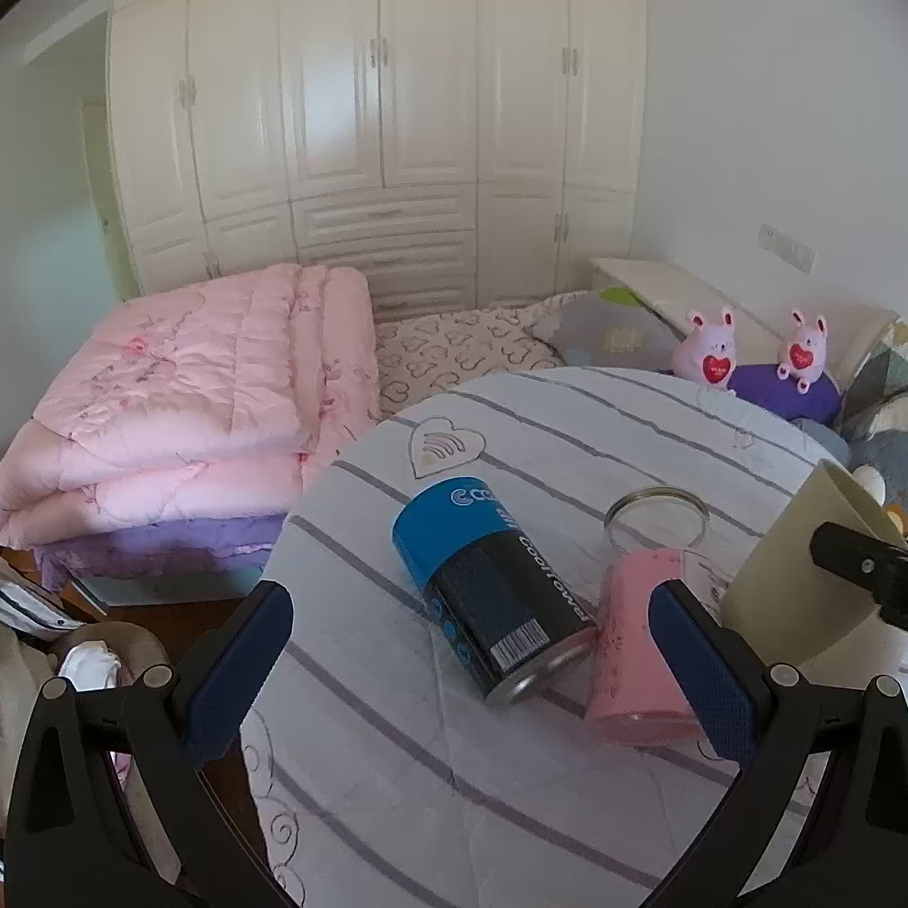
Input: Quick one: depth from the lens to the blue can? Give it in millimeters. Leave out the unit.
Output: 181
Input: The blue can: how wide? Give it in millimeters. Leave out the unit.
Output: 61
